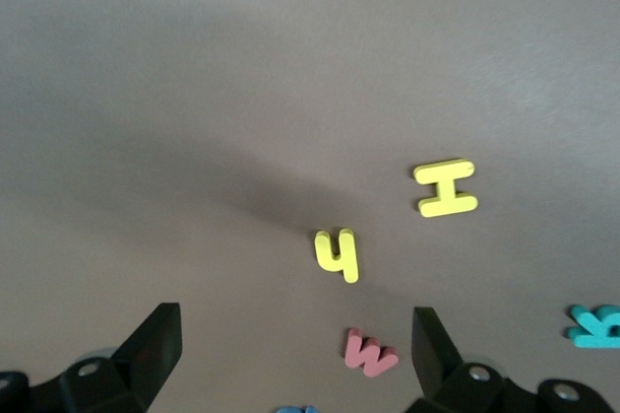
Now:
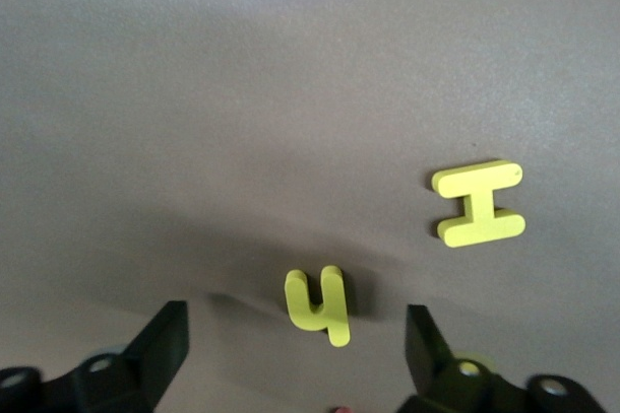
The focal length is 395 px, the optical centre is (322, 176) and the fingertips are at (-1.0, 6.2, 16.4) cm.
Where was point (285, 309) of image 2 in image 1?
[315, 256]
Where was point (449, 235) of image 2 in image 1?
[425, 209]
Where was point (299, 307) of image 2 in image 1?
[324, 256]
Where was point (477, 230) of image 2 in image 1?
[444, 206]
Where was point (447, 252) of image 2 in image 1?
[425, 221]
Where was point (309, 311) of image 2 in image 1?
[331, 258]
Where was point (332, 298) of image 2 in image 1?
[347, 251]
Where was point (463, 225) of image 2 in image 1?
[435, 202]
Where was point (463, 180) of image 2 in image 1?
[434, 172]
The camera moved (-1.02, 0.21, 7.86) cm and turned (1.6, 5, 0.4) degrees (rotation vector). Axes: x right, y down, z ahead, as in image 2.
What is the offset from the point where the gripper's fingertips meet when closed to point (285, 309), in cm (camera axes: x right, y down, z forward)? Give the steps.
Same point in image 1: (315, 256)
Lens distortion: small
With the camera's turn undone = (315, 256) rotated by (-1.6, -5, -0.4) degrees = (281, 268)
Shift in y = 268 - 309 = -41 px
Pixels from centre = 268 - 176 = 92 px
Depth = (focal length * move down - pixels from centre * move ahead) / shift = (395 * 0.21 - 92 * 7.86) / (-41) = (82.95 - 723.12) / (-41) = -640.17 / (-41) = 15.6 cm
Right of the camera = (x - centre x) * depth / focal length = (285 - 322) * 15.6 / 395 = -1.5 cm
Down from the camera = (y - centre y) * depth / focal length = (309 - 176) * 15.6 / 395 = 5.3 cm
Offset = (right, down, depth) - fingertips = (-1.5, 5.3, 15.6) - (-1.0, 6.2, 16.4) = (-0.5, -0.9, -0.8) cm
Is that point where the fingertips would close? maybe
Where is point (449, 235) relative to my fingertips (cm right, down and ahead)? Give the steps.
Same point in image 1: (425, 209)
Lens distortion: small
With the camera's turn undone = (425, 209) rotated by (-1.6, -5, -0.4) degrees = (389, 219)
Shift in x = 389 - 449 = -60 px
Pixels from centre = 389 - 322 = 67 px
Depth = (focal length * move right - pixels from centre * move ahead) / shift = (395 * (-1.02) - 67 * 7.86) / (-60) = (-402.9 - 526.62) / (-60) = -929.52 / (-60) = 15.5 cm
Right of the camera = (x - centre x) * depth / focal length = (449 - 322) * 15.5 / 395 = 5.0 cm
Down from the camera = (y - centre y) * depth / focal length = (235 - 176) * 15.5 / 395 = 2.3 cm
Offset = (right, down, depth) - fingertips = (5.0, 2.3, 15.5) - (-1.0, 6.2, 16.4) = (6.0, -3.9, -0.9) cm
Is that point where the fingertips would close? no
